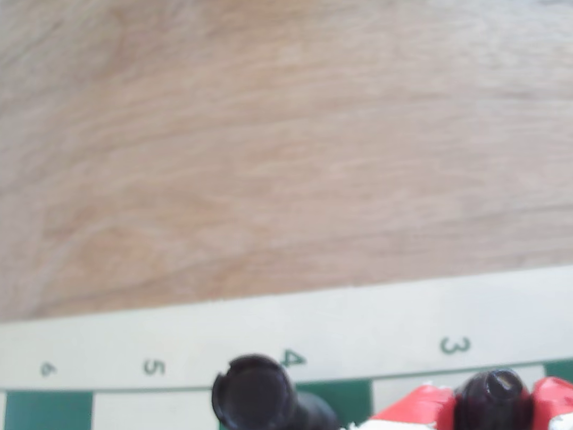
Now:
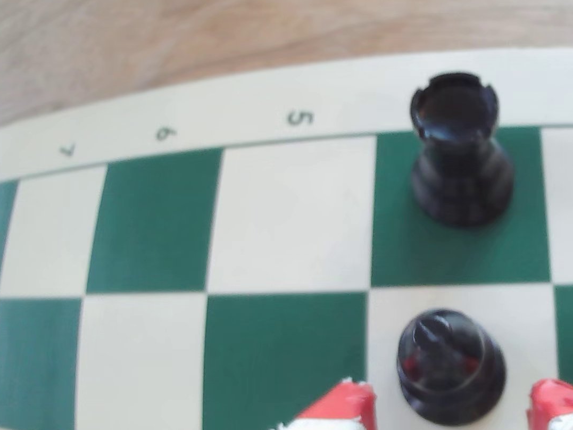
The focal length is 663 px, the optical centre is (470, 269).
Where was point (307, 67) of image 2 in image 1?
[159, 312]
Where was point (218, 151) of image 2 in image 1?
[90, 394]
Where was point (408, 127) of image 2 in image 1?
hidden
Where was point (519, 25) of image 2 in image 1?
[356, 259]
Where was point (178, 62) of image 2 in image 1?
[55, 294]
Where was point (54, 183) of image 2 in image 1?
out of view
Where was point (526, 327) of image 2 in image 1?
out of view
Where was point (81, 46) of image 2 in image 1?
out of view
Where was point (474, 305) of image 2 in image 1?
out of view
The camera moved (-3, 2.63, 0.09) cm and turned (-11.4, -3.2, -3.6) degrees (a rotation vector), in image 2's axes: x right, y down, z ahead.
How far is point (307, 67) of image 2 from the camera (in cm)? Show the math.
Match in image 1: (159, 312)
Lens distortion: too large to triangulate
Depth by eye ≈ 15.4 cm
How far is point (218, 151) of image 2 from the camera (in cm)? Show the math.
Match in image 1: (90, 394)
Lens distortion: too large to triangulate
Depth by eye ≈ 14.7 cm
